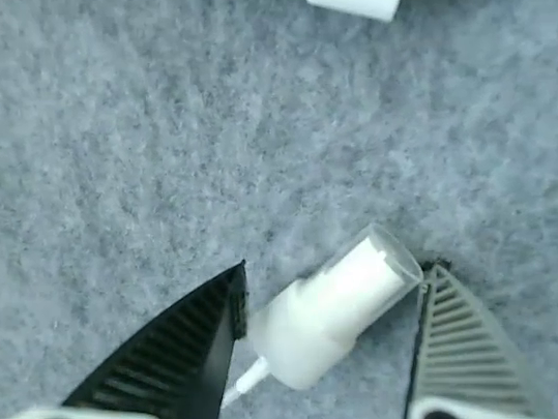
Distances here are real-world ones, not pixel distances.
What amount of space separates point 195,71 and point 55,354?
110 mm

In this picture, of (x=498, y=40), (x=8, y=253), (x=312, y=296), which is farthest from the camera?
(x=8, y=253)

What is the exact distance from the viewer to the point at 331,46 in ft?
0.336

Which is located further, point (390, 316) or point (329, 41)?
point (390, 316)

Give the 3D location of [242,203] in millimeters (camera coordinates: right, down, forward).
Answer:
(-9, -2, 121)

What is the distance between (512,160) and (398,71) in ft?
0.104

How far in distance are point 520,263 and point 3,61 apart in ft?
0.455

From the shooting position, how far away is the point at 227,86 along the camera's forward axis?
111 mm

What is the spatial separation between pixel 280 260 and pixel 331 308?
0.020 meters

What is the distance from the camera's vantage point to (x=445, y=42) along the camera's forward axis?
0.097 m

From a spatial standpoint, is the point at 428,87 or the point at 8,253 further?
the point at 8,253

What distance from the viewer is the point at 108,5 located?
0.359ft

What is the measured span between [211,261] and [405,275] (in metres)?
0.053

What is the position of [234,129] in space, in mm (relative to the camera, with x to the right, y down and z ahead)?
(-11, -20, 114)

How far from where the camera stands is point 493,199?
10.7 centimetres

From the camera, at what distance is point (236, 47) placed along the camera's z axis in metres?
0.107

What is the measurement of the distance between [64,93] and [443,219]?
0.100 m

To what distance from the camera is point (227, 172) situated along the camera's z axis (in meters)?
0.119

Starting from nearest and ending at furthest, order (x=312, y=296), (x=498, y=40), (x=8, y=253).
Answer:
(x=498, y=40)
(x=312, y=296)
(x=8, y=253)

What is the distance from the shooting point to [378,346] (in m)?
0.128

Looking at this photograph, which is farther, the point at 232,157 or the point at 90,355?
the point at 90,355

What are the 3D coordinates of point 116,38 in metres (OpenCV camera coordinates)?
(-0.039, -0.041, 0.112)

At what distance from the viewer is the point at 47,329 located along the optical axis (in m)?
0.154
